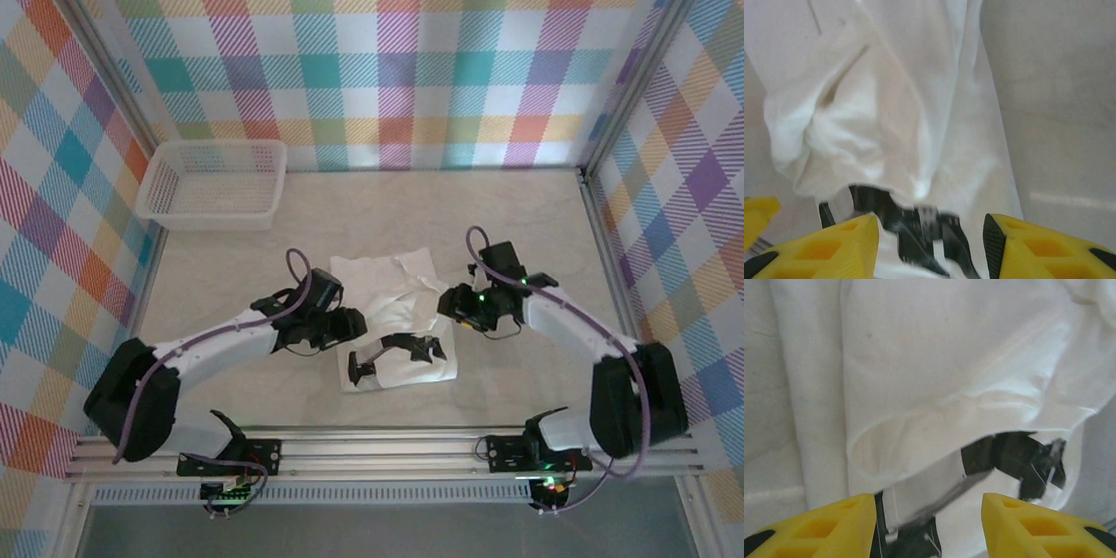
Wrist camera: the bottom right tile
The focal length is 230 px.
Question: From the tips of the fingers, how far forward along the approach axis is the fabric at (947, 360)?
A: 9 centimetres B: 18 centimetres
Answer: A

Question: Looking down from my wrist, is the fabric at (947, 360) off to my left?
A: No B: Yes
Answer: A

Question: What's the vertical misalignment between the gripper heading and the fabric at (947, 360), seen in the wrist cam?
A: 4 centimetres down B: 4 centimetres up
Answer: B

